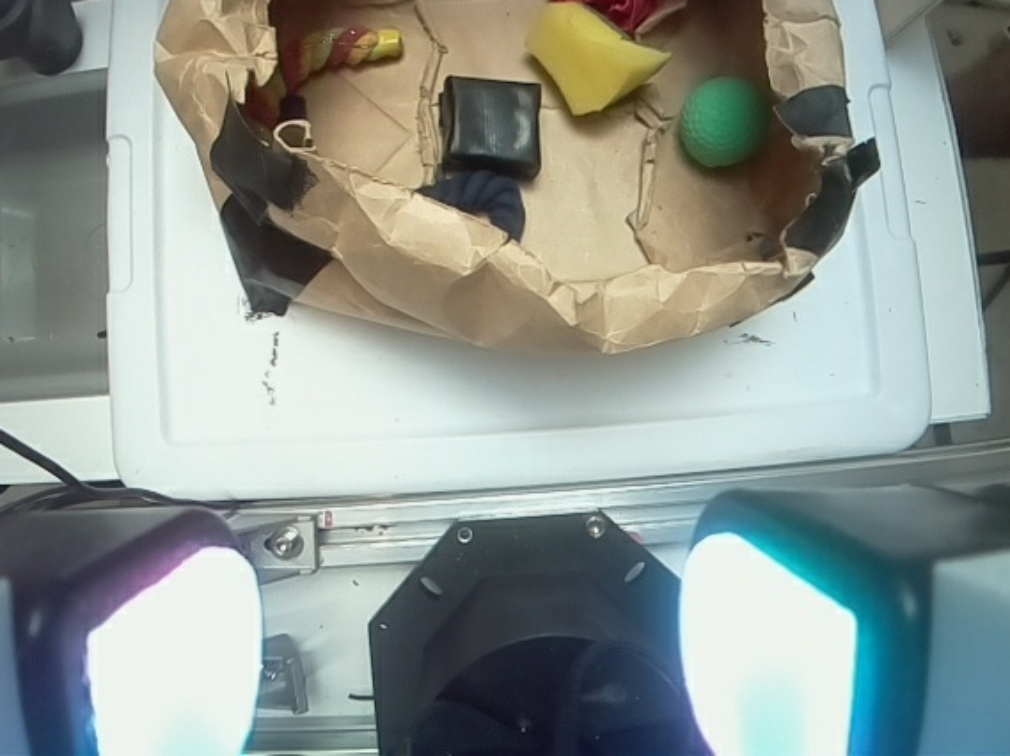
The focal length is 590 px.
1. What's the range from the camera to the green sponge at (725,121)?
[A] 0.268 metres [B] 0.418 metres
[A] 0.268 metres
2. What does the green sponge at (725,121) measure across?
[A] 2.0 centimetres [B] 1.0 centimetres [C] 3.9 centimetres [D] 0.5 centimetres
[C] 3.9 centimetres
